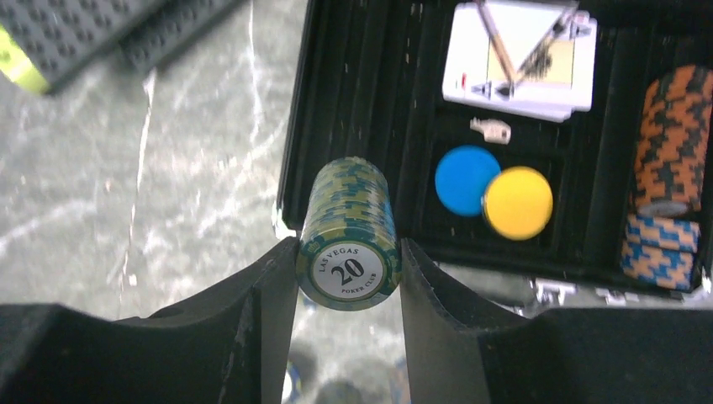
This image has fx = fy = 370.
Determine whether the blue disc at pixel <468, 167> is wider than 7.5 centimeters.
No
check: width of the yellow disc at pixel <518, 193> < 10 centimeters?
Yes
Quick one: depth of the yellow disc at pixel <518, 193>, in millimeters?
262 millimeters or so.
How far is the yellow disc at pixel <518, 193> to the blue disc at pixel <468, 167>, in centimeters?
It comes to 3.9 centimeters.
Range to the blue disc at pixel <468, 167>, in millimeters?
I'd estimate 272 millimeters.
